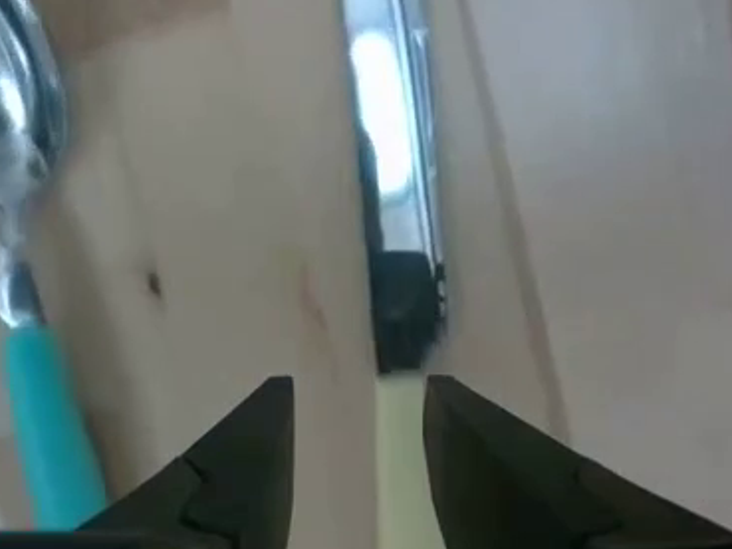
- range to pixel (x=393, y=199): 13.1 centimetres.
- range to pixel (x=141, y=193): 13.3 centimetres.
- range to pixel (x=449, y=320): 13.5 centimetres.
